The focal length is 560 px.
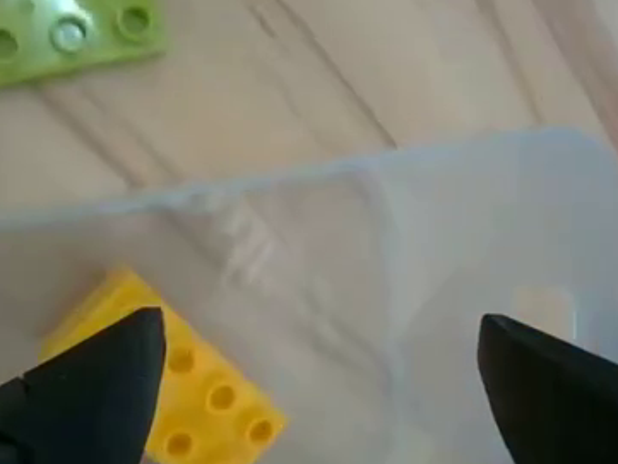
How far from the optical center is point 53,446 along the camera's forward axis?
62 mm

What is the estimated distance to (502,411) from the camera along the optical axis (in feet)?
0.324

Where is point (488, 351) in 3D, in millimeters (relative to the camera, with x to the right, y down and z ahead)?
(33, 22, 105)

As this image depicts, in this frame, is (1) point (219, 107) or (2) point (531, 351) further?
(1) point (219, 107)

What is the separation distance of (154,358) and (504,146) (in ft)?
0.551

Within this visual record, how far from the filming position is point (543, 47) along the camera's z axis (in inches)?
8.68

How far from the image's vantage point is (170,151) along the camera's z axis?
0.529 feet

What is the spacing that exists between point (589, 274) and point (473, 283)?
2.61 inches

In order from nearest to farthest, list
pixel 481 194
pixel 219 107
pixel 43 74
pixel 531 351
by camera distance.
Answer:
pixel 531 351 < pixel 43 74 < pixel 219 107 < pixel 481 194

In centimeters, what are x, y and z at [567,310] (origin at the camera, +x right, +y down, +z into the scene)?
(11.2, 3.4, 25.0)

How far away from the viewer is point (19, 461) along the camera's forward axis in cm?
5.5

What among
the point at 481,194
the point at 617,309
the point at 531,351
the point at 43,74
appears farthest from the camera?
the point at 617,309

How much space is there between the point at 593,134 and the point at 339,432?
0.160 m

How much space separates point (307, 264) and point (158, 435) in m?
0.074

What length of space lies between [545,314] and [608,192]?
60 millimetres

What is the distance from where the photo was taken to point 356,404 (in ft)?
0.674

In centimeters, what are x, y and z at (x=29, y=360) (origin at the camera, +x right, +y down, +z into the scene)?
(-7.9, 3.6, 15.1)

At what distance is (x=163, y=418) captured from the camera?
0.459ft

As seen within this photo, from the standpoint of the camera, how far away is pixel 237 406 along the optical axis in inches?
5.85

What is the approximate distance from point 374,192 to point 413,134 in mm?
25

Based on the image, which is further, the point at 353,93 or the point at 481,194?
the point at 481,194

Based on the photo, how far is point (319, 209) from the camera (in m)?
0.187

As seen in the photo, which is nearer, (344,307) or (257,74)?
(257,74)
